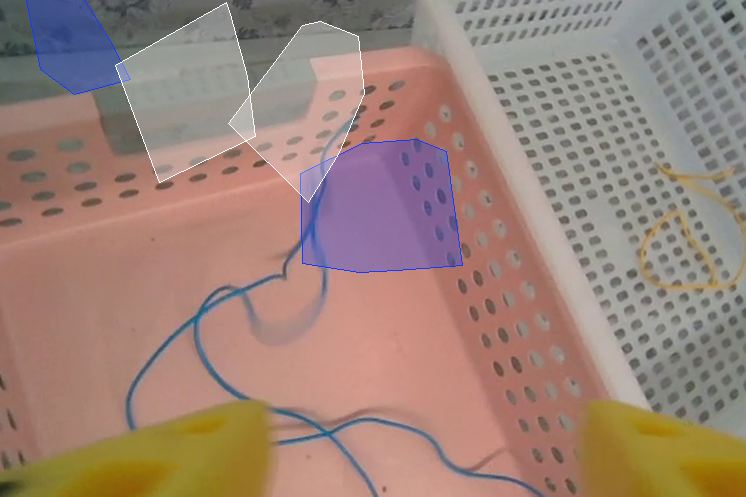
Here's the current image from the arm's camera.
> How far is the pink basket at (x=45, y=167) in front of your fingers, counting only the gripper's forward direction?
0.116 m along the approach axis.
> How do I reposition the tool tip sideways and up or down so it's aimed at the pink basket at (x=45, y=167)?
Approximately 0.137 m to the left and 0.005 m up.
